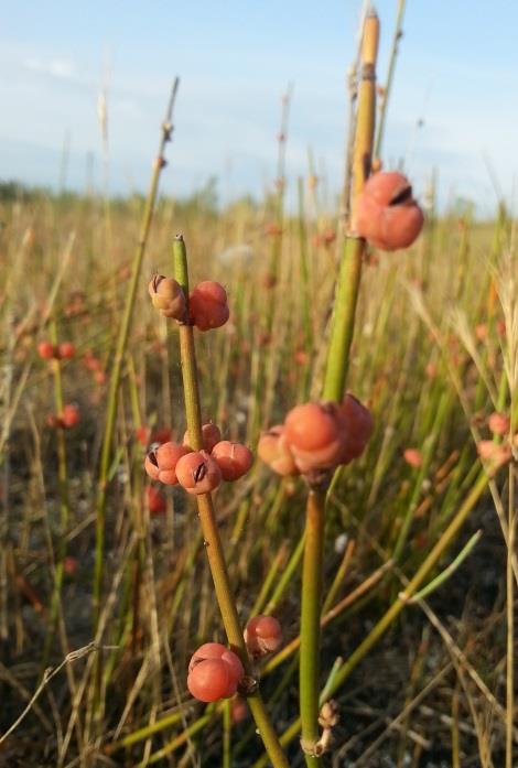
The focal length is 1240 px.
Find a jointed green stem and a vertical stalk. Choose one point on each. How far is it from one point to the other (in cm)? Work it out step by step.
Jointed green stem: at (311, 626), depth ≈ 15.7 cm
Vertical stalk: at (333, 392), depth ≈ 13.8 cm
Difference in the image plane ≈ 3.0 cm
Depth difference = 15.7 - 13.8 = 1.9 cm
Distance = √(difference in the image plane² + depth difference²) = √(3.0² + 1.9²) = 3.6 cm
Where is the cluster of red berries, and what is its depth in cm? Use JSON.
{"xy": [316, 436], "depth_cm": 13.3}
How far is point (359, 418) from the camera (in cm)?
13.9
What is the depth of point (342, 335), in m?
0.139
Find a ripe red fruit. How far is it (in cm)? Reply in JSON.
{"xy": [388, 212], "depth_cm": 13.3}
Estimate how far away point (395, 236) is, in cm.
13.4
